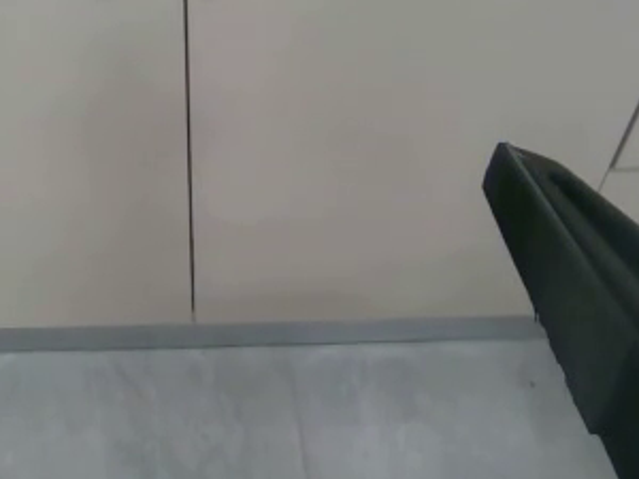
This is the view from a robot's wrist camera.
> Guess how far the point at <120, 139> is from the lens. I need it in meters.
0.610 meters.
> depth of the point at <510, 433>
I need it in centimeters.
88.3 centimeters.
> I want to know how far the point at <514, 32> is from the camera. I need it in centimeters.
60.7 centimeters.
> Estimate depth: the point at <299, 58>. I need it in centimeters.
58.7 centimeters.
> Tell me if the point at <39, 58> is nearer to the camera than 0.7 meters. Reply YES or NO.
YES.
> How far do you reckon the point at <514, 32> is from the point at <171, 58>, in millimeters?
284 millimeters.
